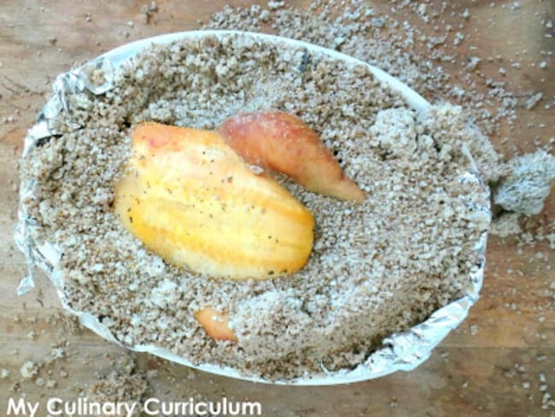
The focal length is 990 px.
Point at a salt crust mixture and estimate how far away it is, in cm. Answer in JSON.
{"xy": [349, 240], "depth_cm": 71.8}
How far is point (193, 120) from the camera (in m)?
0.75
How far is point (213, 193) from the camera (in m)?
0.70
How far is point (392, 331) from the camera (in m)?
0.73
